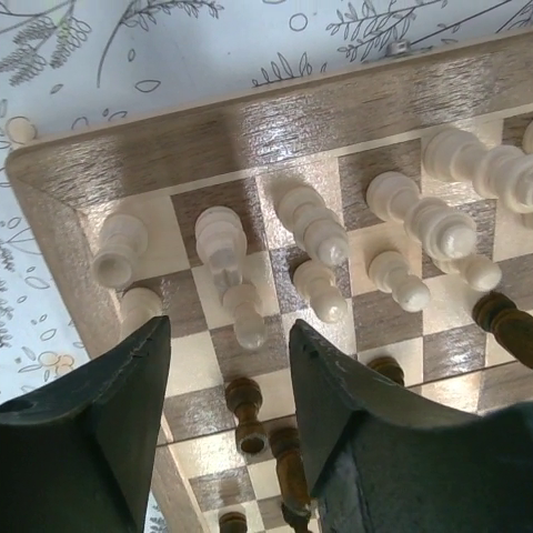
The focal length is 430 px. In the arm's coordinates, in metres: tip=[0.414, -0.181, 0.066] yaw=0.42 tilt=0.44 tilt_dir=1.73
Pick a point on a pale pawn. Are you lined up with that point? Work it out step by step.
Pale pawn: pixel (389, 271)
Where the gripper would land: (221, 295)
Offset right in the image ≈ 0.063 m
Offset up in the image ≈ 0.011 m
Image right, in the arm's axes = (cos(yaw), sin(yaw)) = (cos(0.42), sin(0.42)) = (0.913, 0.408)
Image up, in the arm's axes = (-sin(yaw), cos(yaw)) = (-0.408, 0.913)
Move = offset right × image right + offset up × image up = 0.063 × (0.913, 0.408) + 0.011 × (-0.408, 0.913) = (0.053, 0.036) m
Target = tip + move = (0.414, -0.181) + (0.053, 0.036) = (0.467, -0.145) m
Distance to move = √(0.053² + 0.036²) = 0.064 m
Lined up (within 0.02 m)? 0.064 ≥ 0.02, so no
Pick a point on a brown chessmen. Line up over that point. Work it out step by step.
Brown chessmen: pixel (243, 394)
Where the gripper would land: (221, 295)
Offset right in the image ≈ 0.009 m
Offset up in the image ≈ -0.047 m
Image right, in the arm's axes = (cos(yaw), sin(yaw)) = (cos(0.42), sin(0.42)) = (0.913, 0.408)
Image up, in the arm's axes = (-sin(yaw), cos(yaw)) = (-0.408, 0.913)
Move = offset right × image right + offset up × image up = 0.009 × (0.913, 0.408) + (-0.047) × (-0.408, 0.913) = (0.027, -0.039) m
Target = tip + move = (0.414, -0.181) + (0.027, -0.039) = (0.441, -0.220) m
Distance to move = √(0.027² + (-0.039)²) = 0.047 m
Lined up to begin with (within 0.02 m)? 0.047 ≥ 0.02, so no
